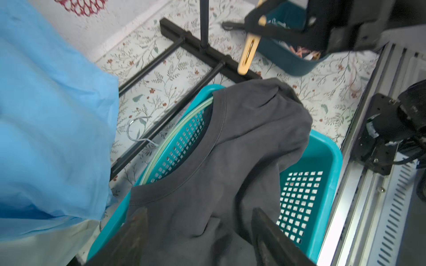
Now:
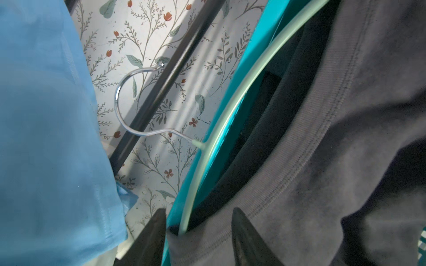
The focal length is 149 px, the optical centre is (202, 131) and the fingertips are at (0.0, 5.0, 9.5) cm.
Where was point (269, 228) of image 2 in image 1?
[185, 192]
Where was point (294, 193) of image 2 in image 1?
[198, 173]
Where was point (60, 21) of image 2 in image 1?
[113, 100]
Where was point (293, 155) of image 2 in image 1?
[199, 155]
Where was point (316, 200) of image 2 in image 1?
[204, 174]
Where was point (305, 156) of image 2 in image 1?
[204, 156]
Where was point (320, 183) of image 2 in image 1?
[207, 166]
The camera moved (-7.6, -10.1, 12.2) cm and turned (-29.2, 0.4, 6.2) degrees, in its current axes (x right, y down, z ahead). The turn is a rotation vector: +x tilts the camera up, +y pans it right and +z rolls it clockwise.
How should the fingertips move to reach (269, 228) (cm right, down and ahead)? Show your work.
Same point in image 1: (185, 192)
Lens distortion: small
Without the rotation = (185, 192) rotated by (29.2, -0.4, -6.2) degrees = (187, 114)
Parallax in y = 114 - 228 = -114 px
Pixels from centre = 114 - 131 = -17 px
Depth = (focal length * move down - pixels from centre * move ahead) / parallax = (149 * (-10.1) - (-17) * 12.2) / (-114) = (-1504.9 - (-207.4)) / (-114) = -1297.5 / (-114) = 11.4 cm
Right of the camera ~ 5.1 cm
Down from the camera ~ 7.0 cm
From the fingertips = (right, down, depth) - fingertips = (5.1, 7.0, 11.4) - (0.0, 5.0, 9.5) = (5.1, 2.0, 1.9) cm
Between the fingers? no
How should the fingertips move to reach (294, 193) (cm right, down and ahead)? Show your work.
Same point in image 1: (198, 173)
Lens distortion: small
Without the rotation = (198, 173) rotated by (29.2, -0.4, -6.2) degrees = (197, 96)
Parallax in x = 197 - 294 = -97 px
Pixels from centre = 197 - 202 = -5 px
Depth = (focal length * move right - pixels from centre * move ahead) / parallax = (149 * (-7.6) - (-5) * 12.2) / (-97) = (-1132.4 - (-61)) / (-97) = -1071.4 / (-97) = 11.0 cm
Right of the camera ~ 6.8 cm
Down from the camera ~ 4.3 cm
From the fingertips = (right, down, depth) - fingertips = (6.8, 4.3, 11.0) - (0.0, 5.0, 9.5) = (6.8, -0.7, 1.5) cm
Between the fingers? no
